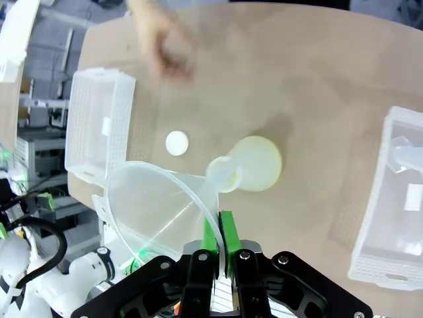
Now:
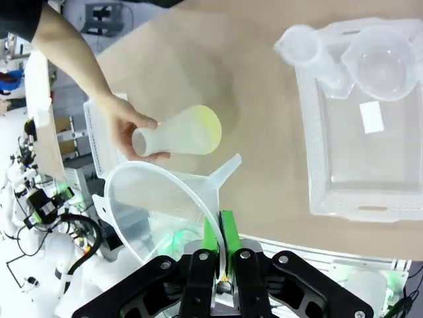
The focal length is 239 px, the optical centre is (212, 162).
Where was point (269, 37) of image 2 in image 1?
[350, 88]
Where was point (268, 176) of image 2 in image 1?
[299, 228]
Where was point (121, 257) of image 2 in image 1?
[77, 270]
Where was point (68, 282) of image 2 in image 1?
[15, 297]
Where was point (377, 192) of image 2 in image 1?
[395, 261]
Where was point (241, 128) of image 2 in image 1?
[285, 171]
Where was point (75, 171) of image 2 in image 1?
[26, 144]
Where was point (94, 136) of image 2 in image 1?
[74, 114]
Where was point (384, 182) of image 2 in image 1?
[404, 254]
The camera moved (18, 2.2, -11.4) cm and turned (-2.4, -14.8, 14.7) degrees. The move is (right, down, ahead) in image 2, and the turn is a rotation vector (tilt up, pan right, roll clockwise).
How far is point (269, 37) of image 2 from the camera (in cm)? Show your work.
In image 1: (350, 88)
Lens distortion: too large to triangulate
Depth by eye ≈ 40.5 cm
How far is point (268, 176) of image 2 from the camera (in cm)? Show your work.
In image 1: (299, 228)
Lens distortion: too large to triangulate
Depth by eye ≈ 48.7 cm
